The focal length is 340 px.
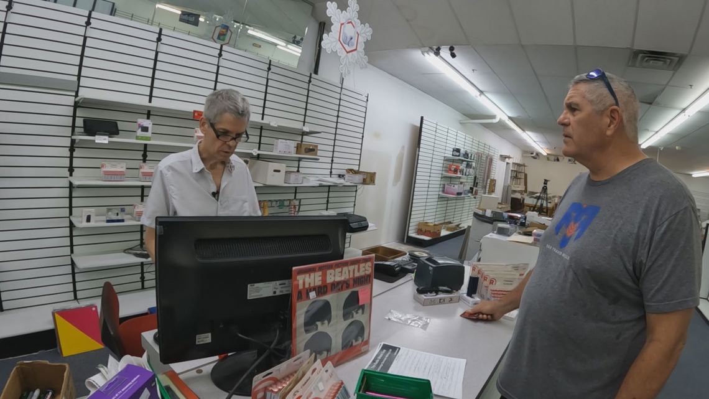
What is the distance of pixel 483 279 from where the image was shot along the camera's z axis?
1.94 metres

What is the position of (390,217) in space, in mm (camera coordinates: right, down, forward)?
(733, 363, 6879)

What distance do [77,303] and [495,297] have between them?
3.34m

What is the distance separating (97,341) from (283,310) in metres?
2.51

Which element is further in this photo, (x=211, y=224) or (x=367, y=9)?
(x=367, y=9)

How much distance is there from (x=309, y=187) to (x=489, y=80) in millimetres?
3531

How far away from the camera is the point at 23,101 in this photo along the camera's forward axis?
2531 millimetres

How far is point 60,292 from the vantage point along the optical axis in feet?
9.47

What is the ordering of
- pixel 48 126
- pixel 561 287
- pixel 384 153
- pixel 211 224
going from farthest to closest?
pixel 384 153 → pixel 48 126 → pixel 561 287 → pixel 211 224

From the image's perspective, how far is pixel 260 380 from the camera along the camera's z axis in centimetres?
86

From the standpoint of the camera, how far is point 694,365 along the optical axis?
3.57m

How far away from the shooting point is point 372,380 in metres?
0.94

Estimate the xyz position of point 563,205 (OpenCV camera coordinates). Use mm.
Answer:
(847, 25, 1387)

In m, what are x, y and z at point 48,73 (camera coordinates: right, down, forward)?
(-2.32, -0.96, 2.59)

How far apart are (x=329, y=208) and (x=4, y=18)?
3.70 meters

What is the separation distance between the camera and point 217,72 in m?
3.52

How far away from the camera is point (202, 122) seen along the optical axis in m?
1.75

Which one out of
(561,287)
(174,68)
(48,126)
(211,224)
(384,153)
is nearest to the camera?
(211,224)

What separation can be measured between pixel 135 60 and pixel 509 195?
13.4m

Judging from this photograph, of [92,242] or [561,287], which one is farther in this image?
[92,242]

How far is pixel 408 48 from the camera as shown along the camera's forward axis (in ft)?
14.7

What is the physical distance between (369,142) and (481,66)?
207 centimetres

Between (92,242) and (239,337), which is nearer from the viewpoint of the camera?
(239,337)
